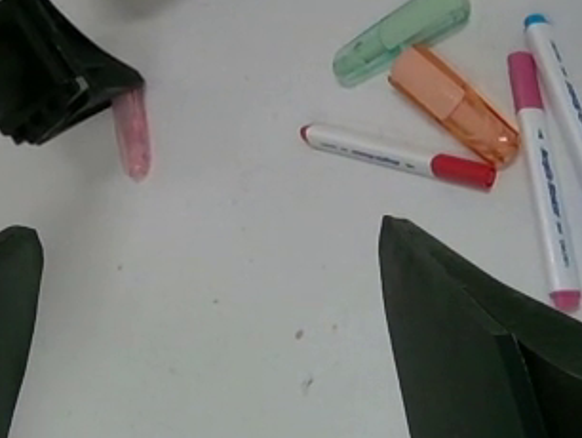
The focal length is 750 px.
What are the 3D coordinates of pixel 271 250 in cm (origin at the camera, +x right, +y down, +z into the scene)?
(-1.3, 1.8, 45.7)

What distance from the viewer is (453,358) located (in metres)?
0.104

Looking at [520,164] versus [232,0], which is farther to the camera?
[232,0]

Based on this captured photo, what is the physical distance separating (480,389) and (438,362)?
0.71 inches

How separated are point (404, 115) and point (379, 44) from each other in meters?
0.043

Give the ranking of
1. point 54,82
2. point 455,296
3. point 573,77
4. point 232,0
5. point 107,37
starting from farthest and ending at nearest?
1. point 107,37
2. point 232,0
3. point 54,82
4. point 573,77
5. point 455,296

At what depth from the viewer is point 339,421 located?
40.8 cm

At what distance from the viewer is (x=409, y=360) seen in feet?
0.424

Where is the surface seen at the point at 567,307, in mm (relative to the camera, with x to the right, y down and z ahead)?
(119, 37, 340)

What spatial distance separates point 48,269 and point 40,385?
3.56 inches

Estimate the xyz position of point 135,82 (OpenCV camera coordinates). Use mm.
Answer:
(-117, -102, 553)

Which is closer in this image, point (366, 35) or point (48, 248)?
point (366, 35)

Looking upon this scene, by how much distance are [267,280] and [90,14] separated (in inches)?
12.80

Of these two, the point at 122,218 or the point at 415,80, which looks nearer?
the point at 415,80

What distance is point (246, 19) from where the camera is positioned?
0.507 metres

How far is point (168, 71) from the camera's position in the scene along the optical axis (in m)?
0.552

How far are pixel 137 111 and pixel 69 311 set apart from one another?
0.163 metres

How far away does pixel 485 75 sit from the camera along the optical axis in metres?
0.385

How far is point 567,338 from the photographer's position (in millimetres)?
90

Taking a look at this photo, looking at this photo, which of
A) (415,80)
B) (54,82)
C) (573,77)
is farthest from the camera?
(54,82)

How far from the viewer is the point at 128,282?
0.538 meters

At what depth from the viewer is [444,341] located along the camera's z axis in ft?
0.356

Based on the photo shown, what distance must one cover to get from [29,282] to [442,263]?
0.075 meters
